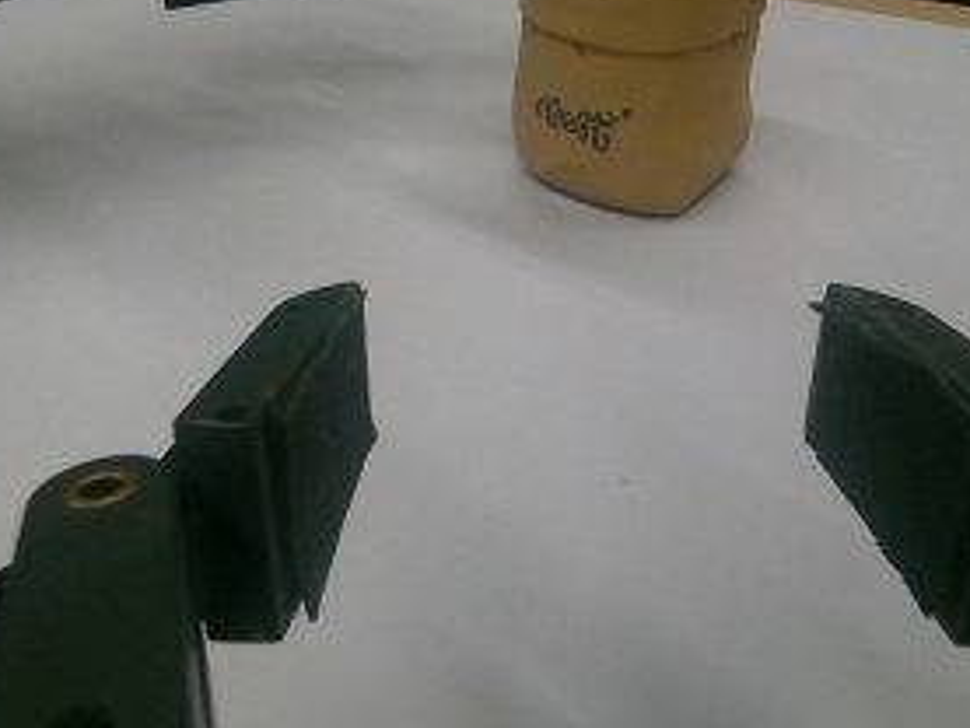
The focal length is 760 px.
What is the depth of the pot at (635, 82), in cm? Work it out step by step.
Real size ≈ 7.4 cm
Edge pixels: (519, 58), (746, 76)
Apparent size = √((746 - 519)² + (76 - 58)²) = 228 px
Distance = focal length × real size / apparent size = 760 × 7.4 / 228 = 24.7 cm
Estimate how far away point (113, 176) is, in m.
0.309
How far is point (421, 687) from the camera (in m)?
0.144
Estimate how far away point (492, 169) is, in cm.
29.4
